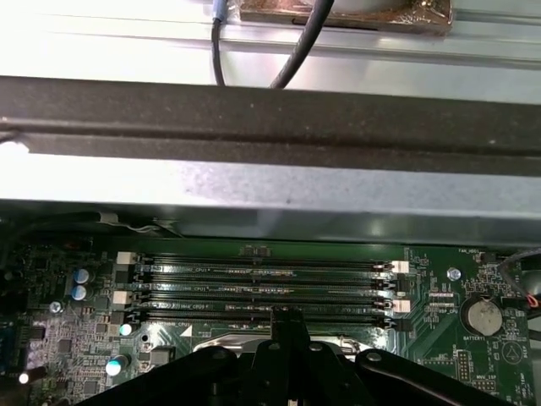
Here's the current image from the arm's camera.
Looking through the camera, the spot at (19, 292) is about 0.18 m away.
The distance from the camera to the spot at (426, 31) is 0.26 m.
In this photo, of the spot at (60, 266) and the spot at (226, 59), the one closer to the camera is the spot at (60, 266).
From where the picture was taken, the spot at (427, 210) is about 0.05 m away.
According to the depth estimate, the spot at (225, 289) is 0.19 m from the camera.
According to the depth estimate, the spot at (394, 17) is 0.25 m from the camera.
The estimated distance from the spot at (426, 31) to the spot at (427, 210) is 0.27 m.
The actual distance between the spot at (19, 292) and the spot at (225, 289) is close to 0.11 m.
